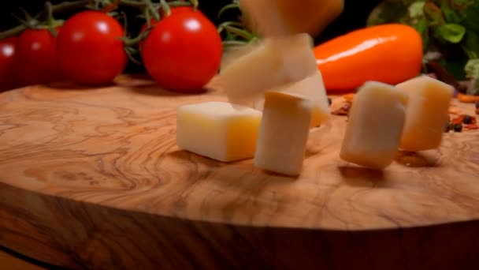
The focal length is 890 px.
<question>How wide is the cherry tomato seen at <183, 51>, so I know how far to open the claw?
a) 4 centimeters b) 2 centimeters</question>
<answer>a</answer>
<question>Please, the length of the falling cheese piece seen at <268, 67>?
a) 6 centimeters b) 3 centimeters</question>
<answer>b</answer>
<question>Tell me how far it is between the orange bell pepper seen at <370, 57> and the falling cheese piece seen at <268, 67>.
a) 9 centimeters b) 16 centimeters c) 51 centimeters d) 28 centimeters</question>
<answer>b</answer>
<question>What's the depth to the falling cheese piece seen at <268, 67>?
a) 50 centimeters b) 31 centimeters</question>
<answer>b</answer>
